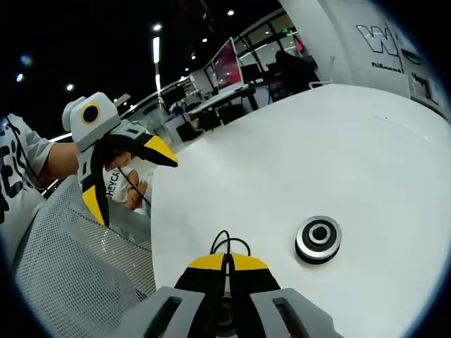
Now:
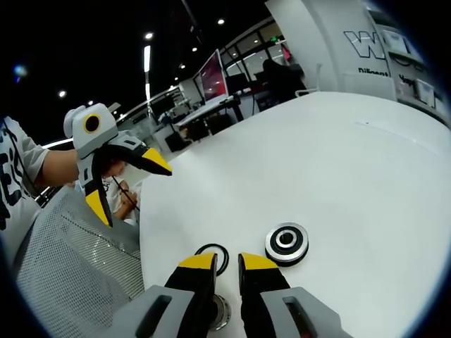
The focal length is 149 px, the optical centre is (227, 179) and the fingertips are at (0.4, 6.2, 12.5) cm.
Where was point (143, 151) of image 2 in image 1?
[145, 139]
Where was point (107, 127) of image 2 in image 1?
[107, 116]
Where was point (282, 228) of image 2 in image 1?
[314, 222]
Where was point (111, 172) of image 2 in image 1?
[115, 164]
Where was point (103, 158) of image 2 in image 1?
[105, 150]
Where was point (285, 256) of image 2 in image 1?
[318, 252]
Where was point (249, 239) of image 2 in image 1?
[273, 234]
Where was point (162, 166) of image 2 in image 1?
[167, 156]
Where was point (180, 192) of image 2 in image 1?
[191, 183]
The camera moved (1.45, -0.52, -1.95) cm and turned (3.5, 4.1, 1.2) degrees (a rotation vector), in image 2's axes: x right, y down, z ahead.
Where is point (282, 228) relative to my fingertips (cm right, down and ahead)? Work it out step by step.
In image 1: (314, 222)
Lens distortion: too large to triangulate
Depth by eye ≈ 13.1 cm
Right of the camera ≈ 5.3 cm
Down from the camera ≈ 4.7 cm
From the fingertips = (right, down, depth) − fingertips = (5.3, 4.7, 13.1) − (0.4, 6.2, 12.5) = (4.9, -1.5, 0.6) cm
Between the fingers? maybe
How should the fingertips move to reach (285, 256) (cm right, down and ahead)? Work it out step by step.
In image 1: (318, 252)
Lens distortion: too large to triangulate
Depth by eye ≈ 10.9 cm
Right of the camera ≈ 5.0 cm
Down from the camera ≈ 6.6 cm
From the fingertips = (right, down, depth) − fingertips = (5.0, 6.6, 10.9) − (0.4, 6.2, 12.5) = (4.6, 0.4, -1.6) cm
Between the fingers? maybe
